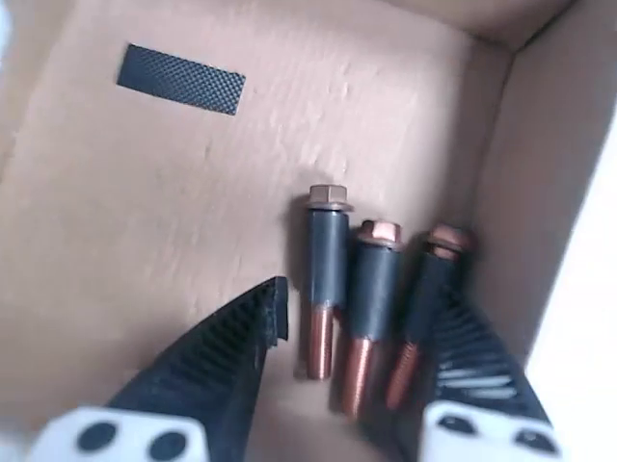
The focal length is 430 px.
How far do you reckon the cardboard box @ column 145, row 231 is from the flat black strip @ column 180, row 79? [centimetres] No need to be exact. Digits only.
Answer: 6
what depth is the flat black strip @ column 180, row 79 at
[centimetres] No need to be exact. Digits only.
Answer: 17
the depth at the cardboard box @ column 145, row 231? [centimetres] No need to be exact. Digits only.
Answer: 17
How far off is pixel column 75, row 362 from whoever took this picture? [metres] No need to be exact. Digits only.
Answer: 0.17
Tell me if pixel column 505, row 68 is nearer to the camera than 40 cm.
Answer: yes
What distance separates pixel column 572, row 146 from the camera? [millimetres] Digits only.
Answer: 130
